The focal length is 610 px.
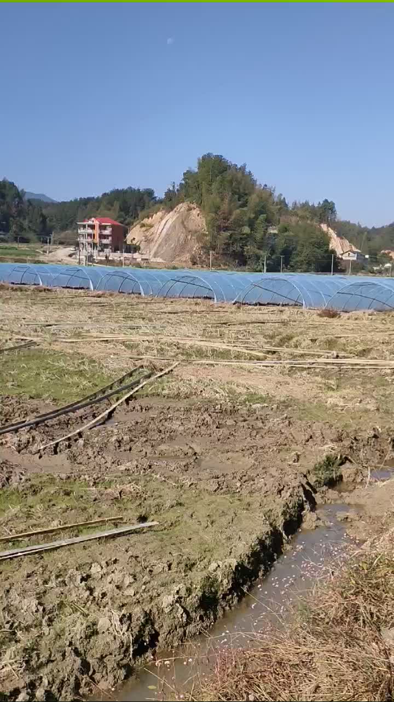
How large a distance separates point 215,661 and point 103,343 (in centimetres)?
1213

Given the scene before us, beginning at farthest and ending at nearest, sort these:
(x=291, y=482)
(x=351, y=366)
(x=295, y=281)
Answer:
(x=295, y=281) > (x=351, y=366) > (x=291, y=482)

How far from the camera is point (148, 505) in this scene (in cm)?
623

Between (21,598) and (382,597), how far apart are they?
2601mm

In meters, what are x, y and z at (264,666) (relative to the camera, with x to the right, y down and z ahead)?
(0.41, 1.92, 3.75)

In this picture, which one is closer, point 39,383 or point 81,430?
point 81,430

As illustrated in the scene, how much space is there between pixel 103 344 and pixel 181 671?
39.2 feet

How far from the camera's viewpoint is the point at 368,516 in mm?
6520

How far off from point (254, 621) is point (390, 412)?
6559mm

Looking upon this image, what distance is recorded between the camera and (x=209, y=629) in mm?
4523

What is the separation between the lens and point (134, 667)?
4078 millimetres

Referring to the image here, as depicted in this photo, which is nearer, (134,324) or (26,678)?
(26,678)

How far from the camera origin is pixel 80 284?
3581 centimetres

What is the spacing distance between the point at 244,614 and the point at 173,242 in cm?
6909

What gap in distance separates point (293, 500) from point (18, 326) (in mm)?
13175

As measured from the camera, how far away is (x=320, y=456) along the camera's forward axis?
8.02 metres

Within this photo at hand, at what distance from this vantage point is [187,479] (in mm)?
7000

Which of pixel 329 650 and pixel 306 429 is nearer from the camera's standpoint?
pixel 329 650

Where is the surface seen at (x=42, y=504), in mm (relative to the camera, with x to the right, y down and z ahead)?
(-1549, 1543, 6176)

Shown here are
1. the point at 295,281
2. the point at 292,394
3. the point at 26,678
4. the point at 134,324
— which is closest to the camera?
the point at 26,678

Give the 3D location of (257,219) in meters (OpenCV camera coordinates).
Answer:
(6.83, -14.80, 69.38)

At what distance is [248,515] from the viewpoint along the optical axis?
6.12 meters

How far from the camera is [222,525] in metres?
5.84
